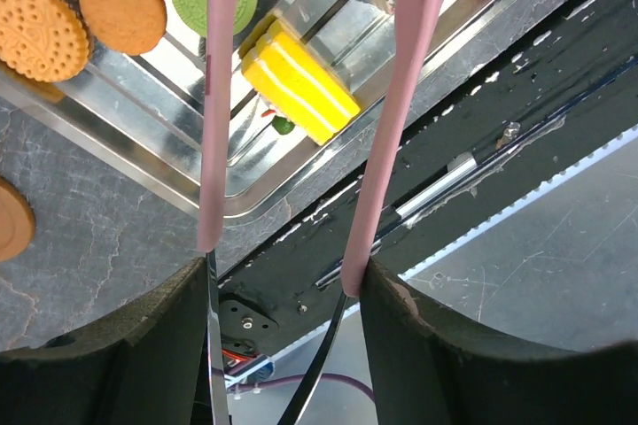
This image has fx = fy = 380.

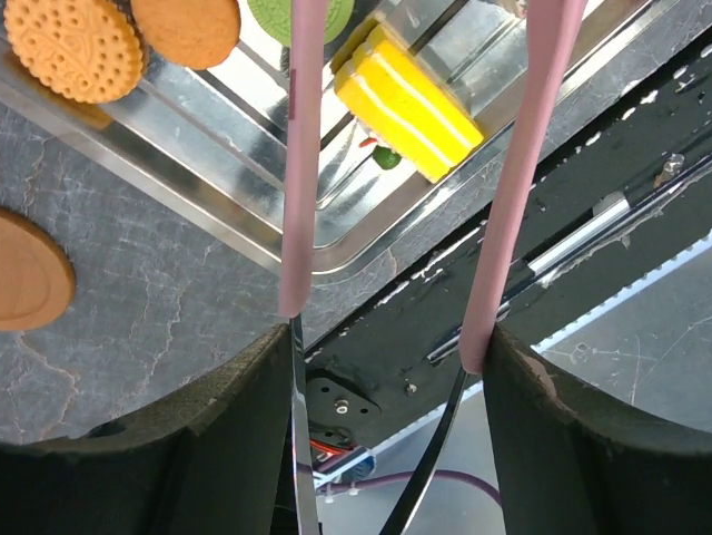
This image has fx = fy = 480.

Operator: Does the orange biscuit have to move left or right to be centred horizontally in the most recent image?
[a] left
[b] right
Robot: [b]
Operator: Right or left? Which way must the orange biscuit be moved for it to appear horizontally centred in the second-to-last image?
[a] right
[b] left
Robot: [a]
